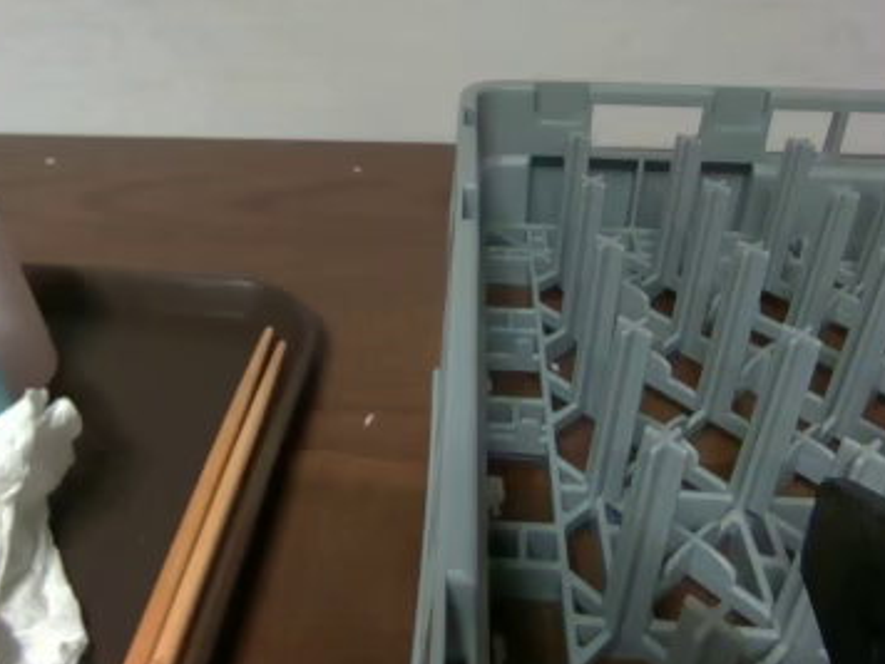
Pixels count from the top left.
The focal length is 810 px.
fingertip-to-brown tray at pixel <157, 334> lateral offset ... Left by 12.0 cm.
